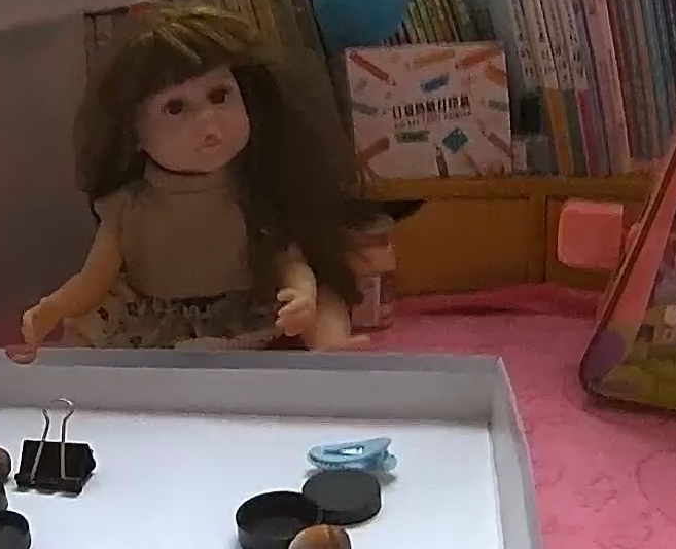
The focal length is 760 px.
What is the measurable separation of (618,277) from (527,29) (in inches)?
9.61

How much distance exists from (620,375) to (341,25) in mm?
313

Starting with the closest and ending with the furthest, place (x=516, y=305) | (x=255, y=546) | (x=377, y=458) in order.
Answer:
(x=255, y=546)
(x=377, y=458)
(x=516, y=305)

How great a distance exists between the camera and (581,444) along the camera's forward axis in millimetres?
357

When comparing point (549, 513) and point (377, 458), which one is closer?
point (549, 513)

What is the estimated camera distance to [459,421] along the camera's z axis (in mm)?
377

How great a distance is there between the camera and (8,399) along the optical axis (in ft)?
1.343

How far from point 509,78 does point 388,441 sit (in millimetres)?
333

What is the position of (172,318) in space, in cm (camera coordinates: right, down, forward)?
(-10.7, 2.8, 48.8)

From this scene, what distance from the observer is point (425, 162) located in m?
0.554

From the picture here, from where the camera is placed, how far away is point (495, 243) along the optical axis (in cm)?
55.8

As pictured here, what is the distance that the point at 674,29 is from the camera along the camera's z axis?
569mm

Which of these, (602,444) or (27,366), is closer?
(602,444)

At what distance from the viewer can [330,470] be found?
0.323m

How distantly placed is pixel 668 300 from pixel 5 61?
1.559 ft

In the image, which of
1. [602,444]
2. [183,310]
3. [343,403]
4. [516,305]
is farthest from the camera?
[516,305]

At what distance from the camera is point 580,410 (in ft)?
1.283

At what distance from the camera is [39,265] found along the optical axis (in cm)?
53.7

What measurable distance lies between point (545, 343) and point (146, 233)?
26.4 centimetres

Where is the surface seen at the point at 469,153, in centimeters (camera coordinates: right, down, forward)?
(9.7, -9.0, 55.5)

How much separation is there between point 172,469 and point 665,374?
0.257 metres

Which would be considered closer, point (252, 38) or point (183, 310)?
point (252, 38)

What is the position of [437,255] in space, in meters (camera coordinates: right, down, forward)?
(0.073, -0.015, 0.557)
